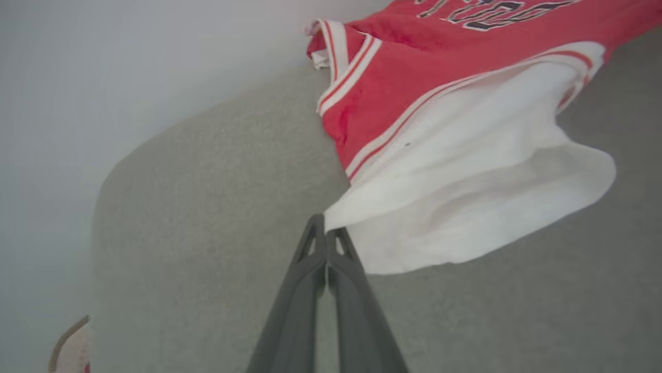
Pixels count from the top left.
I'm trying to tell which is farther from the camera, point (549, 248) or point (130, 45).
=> point (130, 45)
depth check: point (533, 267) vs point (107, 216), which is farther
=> point (107, 216)
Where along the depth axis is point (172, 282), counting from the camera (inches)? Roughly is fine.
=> 9
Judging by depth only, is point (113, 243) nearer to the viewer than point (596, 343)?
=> No.
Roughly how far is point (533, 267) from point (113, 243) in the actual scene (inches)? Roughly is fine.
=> 16
